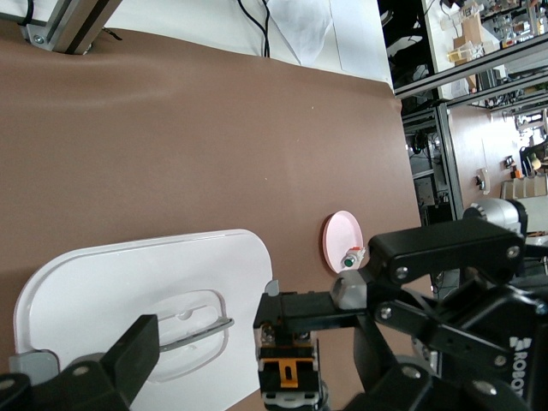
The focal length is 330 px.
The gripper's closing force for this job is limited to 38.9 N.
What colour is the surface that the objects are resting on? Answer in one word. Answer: Brown
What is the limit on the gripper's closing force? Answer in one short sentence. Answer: The closing force is limited to 38.9 N.
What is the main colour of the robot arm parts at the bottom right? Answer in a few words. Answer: Mostly black
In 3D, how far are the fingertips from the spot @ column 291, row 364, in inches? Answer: 0.9 inches
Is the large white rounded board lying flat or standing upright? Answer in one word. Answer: Flat
